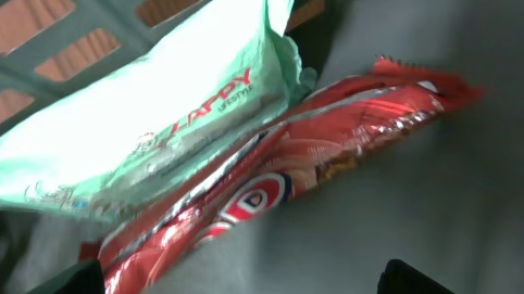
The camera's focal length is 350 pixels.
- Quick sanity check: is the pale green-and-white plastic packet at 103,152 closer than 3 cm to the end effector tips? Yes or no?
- no
